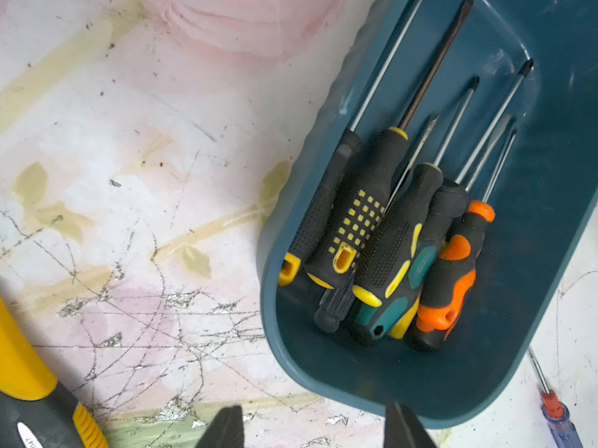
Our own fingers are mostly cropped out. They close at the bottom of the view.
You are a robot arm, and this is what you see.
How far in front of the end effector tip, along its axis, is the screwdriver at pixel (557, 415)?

Approx. 15.2 centimeters.

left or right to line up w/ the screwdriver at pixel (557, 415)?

Right.

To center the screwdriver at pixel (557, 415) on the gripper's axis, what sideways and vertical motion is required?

Right 21.4 centimeters, then down 20.0 centimeters.

